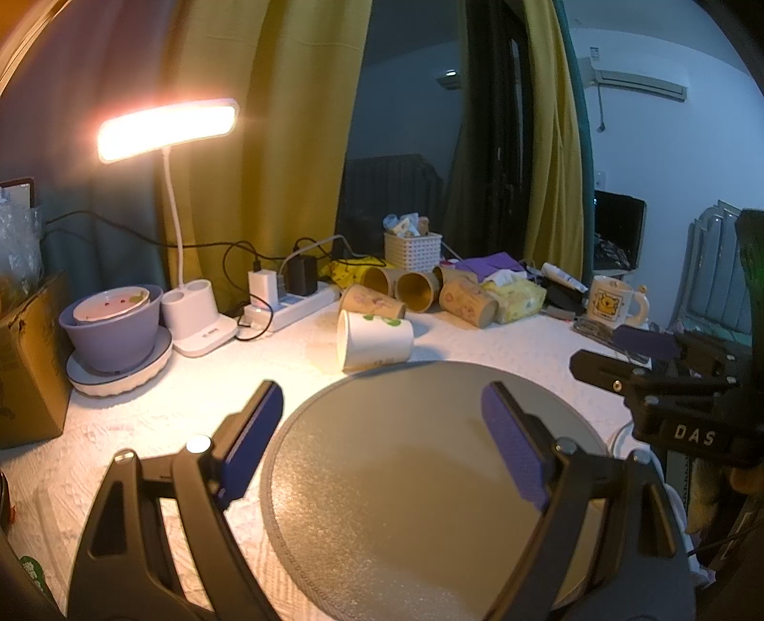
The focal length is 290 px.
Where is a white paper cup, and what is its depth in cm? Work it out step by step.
Pixel: (370, 341)
Opposite edges: (375, 315), (375, 366)
Span in the image = 366 - 315 = 51 px
True span: about 5.8 cm
Distance from the camera = focal length * true span / span in the image = 290 * 5.8 / 51 = 33.0 cm
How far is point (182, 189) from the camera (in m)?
0.311
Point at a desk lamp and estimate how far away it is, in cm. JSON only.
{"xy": [197, 328], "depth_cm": 37.1}
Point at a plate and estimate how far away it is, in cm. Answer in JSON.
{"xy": [152, 363], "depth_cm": 26.3}
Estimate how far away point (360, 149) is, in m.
0.754
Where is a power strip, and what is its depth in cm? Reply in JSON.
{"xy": [295, 307], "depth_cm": 46.5}
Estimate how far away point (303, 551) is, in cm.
13.3
